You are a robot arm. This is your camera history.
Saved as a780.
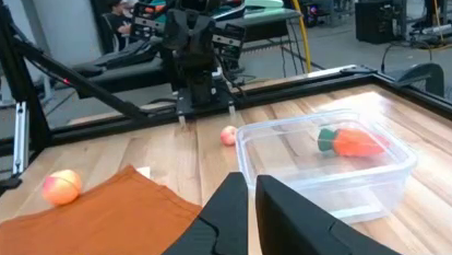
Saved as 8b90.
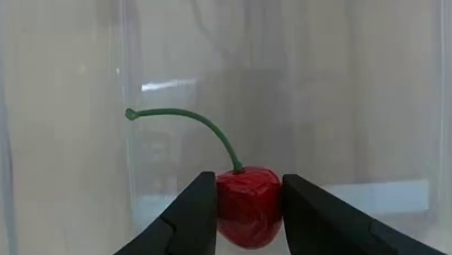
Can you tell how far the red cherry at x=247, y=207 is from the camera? 3.9 inches
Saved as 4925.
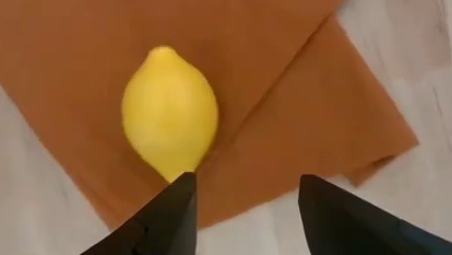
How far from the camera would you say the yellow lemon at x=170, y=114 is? 6.0 inches
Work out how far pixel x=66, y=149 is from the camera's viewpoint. 7.6 inches
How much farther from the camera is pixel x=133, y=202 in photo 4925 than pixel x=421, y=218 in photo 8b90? 1.9 inches
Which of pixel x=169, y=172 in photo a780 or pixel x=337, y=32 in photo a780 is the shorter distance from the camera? Pixel x=169, y=172 in photo a780
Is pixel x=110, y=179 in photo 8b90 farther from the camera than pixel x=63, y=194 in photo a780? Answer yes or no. No
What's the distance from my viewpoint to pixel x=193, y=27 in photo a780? 23.1 inches
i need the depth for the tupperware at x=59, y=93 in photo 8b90 5.5 inches
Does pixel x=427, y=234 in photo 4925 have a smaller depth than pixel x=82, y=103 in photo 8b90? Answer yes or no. Yes
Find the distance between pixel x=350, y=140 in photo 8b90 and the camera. 5.4 inches
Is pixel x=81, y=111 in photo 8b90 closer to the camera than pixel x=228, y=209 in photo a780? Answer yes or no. No
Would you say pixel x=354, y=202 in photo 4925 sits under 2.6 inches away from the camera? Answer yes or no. No
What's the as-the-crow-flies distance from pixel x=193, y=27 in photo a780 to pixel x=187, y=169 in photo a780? 9.2 inches
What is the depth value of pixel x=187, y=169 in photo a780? 21.6 inches
